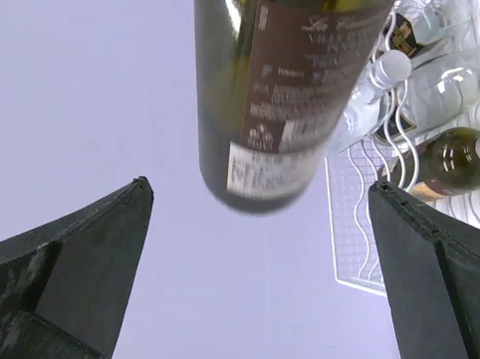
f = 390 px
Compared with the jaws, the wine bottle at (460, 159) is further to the right in the image.
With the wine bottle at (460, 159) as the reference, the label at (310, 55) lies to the left in the picture.
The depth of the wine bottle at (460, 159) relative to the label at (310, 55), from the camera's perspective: farther.
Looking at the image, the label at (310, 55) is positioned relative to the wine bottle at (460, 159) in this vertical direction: up.
